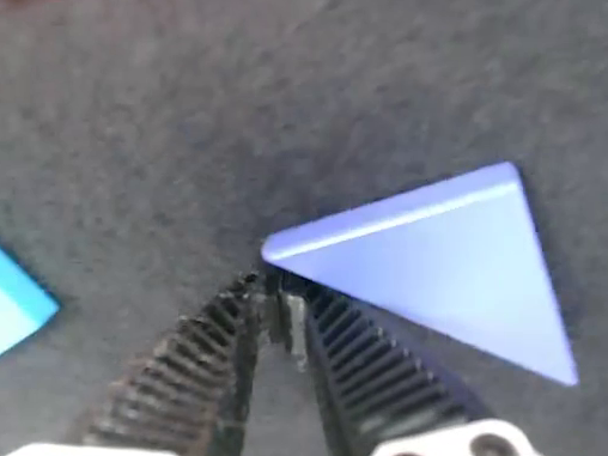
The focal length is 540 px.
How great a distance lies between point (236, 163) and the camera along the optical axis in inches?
4.05

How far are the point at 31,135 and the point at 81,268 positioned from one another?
1.28 inches

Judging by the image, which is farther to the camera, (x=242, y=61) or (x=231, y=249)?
(x=231, y=249)

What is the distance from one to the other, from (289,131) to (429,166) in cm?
2.6

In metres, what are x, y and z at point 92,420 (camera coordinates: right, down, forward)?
(-0.031, 0.029, 0.084)

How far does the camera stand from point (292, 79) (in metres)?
0.091

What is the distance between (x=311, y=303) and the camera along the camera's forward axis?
0.109 m

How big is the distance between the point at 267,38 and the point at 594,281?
74 mm

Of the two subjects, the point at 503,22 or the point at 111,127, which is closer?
the point at 503,22

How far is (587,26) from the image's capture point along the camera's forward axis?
0.250 feet

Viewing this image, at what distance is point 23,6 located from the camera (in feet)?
0.314

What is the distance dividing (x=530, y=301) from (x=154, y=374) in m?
0.067

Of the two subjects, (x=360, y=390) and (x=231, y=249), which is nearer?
(x=360, y=390)

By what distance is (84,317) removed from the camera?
0.137 m

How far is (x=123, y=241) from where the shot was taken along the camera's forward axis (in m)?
0.120

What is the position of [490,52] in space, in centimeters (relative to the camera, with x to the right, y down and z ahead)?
(2.9, -2.7, 8.1)

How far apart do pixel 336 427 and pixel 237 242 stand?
4.3 cm

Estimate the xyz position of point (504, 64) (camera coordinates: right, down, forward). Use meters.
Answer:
(0.031, -0.026, 0.082)

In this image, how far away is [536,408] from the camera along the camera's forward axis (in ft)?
0.395

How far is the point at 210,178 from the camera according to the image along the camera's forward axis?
0.348 ft

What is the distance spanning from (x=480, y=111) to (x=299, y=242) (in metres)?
0.041
